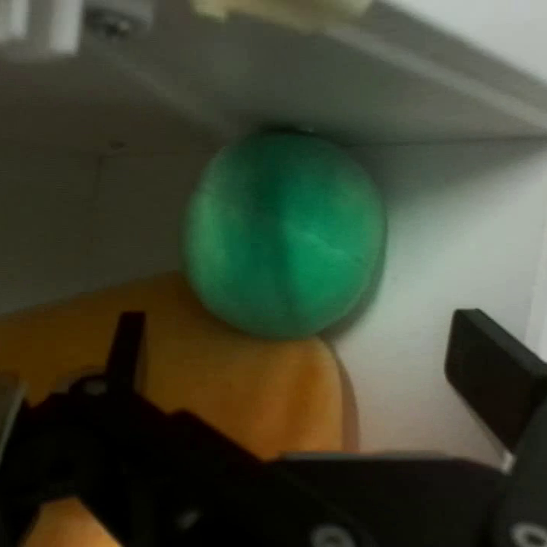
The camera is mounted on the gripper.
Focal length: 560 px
Would the green plushie at 284,217 go between two walls 1 in apart?
(A) No (B) Yes
Answer: A
